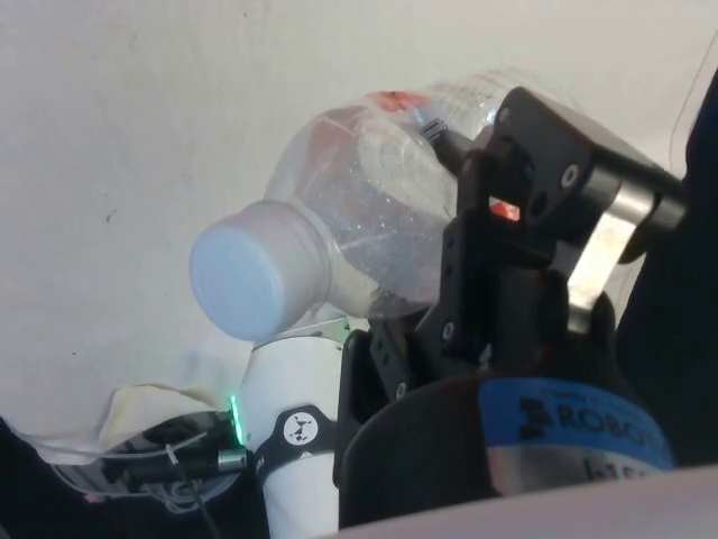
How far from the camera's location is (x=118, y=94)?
0.518 m

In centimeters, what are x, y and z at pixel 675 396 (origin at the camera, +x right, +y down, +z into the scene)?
(48.9, 17.9, 107.1)

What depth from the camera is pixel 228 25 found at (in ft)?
1.627

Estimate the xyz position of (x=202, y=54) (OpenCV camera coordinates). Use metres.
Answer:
(-0.118, -0.168, 0.509)

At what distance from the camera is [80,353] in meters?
0.748

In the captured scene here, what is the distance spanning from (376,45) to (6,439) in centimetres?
83.9

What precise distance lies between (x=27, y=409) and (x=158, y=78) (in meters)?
0.483

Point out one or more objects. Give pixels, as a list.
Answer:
- bottle (370, 212)

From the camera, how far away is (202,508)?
3.410 feet

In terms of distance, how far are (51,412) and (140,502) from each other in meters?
0.277

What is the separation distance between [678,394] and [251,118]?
0.830 m

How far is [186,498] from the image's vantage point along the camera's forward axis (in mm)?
1028

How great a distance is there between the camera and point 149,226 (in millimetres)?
627

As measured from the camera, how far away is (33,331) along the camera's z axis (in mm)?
702

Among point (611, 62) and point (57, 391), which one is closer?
point (611, 62)

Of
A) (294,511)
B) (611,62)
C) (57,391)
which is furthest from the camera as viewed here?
(57,391)

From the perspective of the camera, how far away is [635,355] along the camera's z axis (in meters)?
1.038

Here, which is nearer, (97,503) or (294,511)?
(294,511)
